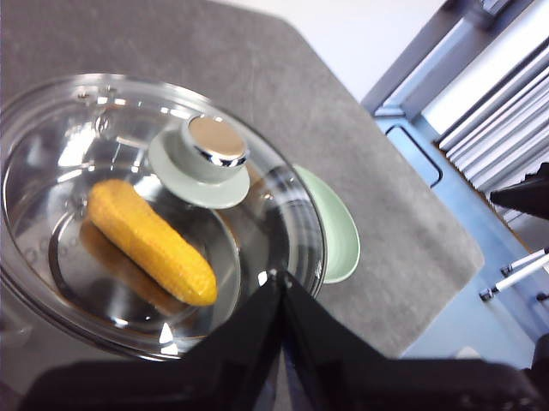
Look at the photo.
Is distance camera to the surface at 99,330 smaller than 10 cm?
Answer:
No.
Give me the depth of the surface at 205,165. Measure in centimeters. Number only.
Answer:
23.5
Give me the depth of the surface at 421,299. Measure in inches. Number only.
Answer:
23.7
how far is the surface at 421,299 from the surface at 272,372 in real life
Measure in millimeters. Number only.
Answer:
547
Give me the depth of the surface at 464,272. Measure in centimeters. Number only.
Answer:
72.4
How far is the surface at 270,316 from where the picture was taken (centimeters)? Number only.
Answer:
10.1
